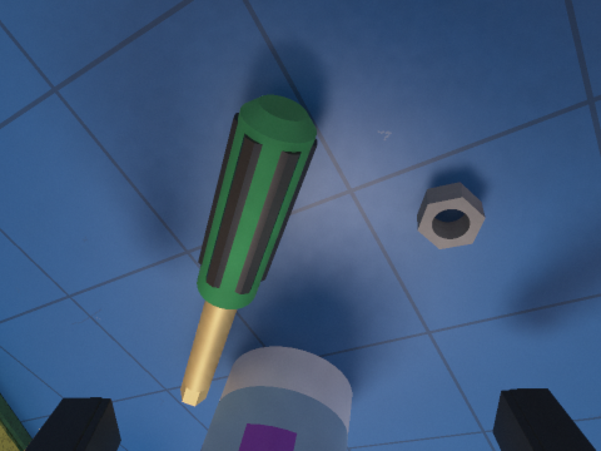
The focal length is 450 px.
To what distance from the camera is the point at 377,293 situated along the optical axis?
0.413 ft

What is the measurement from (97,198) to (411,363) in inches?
4.10

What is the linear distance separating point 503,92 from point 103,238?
112 millimetres

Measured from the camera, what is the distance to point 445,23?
0.084m

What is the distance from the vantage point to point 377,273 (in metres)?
0.122

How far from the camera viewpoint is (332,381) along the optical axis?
0.143 meters

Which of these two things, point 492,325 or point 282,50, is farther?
point 492,325

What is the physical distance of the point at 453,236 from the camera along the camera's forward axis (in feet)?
0.338

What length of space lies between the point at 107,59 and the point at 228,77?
2.8cm

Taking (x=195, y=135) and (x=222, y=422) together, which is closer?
(x=195, y=135)

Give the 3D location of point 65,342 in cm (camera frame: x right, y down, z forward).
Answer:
(-8.6, 4.3, 16.9)

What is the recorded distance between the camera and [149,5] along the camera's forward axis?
92 millimetres

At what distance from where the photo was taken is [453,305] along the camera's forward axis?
0.123 meters

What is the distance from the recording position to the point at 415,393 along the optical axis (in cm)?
14.8

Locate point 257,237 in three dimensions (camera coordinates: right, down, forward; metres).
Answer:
(-0.009, 0.003, 0.101)

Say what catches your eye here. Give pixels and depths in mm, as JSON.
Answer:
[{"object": "nut", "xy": [450, 229], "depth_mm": 105}, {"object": "screwdriver", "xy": [247, 222], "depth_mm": 98}]

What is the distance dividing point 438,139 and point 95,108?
80mm
